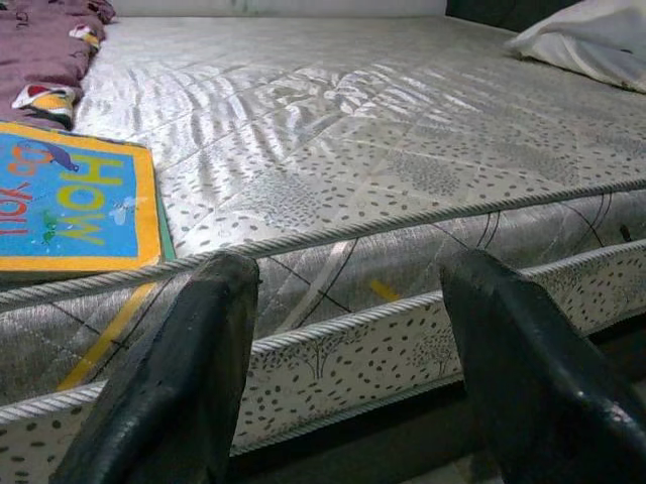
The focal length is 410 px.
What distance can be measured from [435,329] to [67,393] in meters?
0.293

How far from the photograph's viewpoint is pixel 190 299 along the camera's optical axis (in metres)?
0.072

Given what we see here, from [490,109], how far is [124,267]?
22.00 inches

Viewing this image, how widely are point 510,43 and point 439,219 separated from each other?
0.872 metres

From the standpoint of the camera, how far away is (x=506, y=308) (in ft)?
0.234

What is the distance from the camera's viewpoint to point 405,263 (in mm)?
341

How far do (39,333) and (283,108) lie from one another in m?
0.432

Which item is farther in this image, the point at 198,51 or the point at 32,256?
the point at 198,51

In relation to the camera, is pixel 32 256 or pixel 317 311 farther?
pixel 317 311

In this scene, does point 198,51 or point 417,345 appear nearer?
point 417,345

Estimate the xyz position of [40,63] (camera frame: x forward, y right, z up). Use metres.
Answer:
(0.643, -0.441, 0.275)

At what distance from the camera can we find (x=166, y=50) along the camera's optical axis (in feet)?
2.925

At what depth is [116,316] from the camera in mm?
270

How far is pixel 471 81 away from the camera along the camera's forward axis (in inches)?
30.30

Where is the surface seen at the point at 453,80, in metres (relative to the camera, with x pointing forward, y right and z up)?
(0.762, 0.243, 0.295)

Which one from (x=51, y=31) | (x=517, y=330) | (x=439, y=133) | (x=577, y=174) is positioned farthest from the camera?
(x=51, y=31)

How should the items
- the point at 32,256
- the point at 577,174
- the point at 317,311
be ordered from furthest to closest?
the point at 577,174 → the point at 317,311 → the point at 32,256

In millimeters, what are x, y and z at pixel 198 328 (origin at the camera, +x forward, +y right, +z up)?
(64, -20, -14)

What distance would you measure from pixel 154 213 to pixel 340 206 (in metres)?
0.157

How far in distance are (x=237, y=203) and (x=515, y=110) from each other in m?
0.477

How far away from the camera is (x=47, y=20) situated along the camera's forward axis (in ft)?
3.051

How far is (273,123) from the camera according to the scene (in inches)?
21.14

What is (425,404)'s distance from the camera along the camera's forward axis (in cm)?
45.9
